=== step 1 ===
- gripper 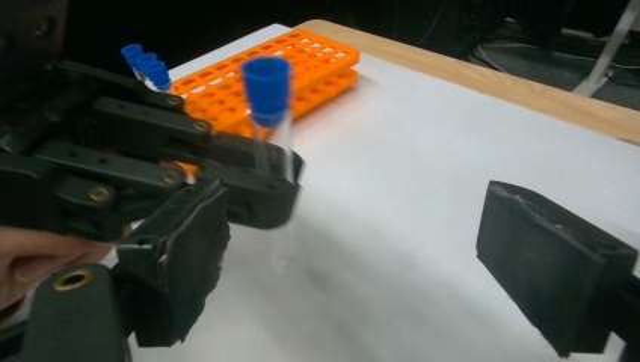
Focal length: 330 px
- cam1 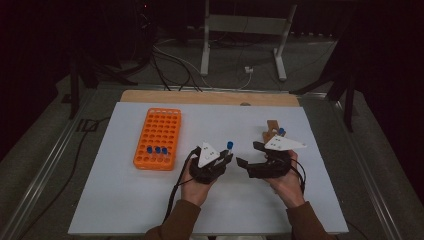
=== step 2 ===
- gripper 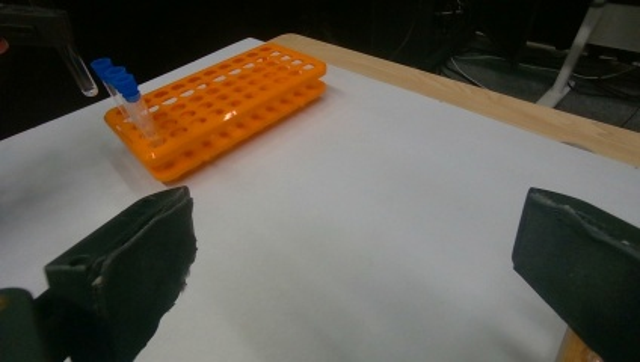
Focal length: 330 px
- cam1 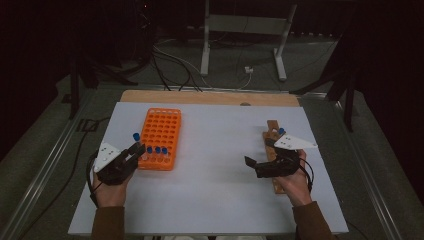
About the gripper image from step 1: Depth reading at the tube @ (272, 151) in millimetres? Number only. 121
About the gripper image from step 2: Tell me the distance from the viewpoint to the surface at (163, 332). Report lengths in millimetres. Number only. 231
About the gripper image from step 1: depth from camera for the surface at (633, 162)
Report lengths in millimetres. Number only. 291
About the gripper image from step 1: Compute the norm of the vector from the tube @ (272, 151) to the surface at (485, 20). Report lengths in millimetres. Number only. 1987
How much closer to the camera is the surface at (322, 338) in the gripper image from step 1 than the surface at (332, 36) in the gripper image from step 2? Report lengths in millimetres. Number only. 1406
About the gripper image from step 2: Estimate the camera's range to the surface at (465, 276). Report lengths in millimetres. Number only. 243
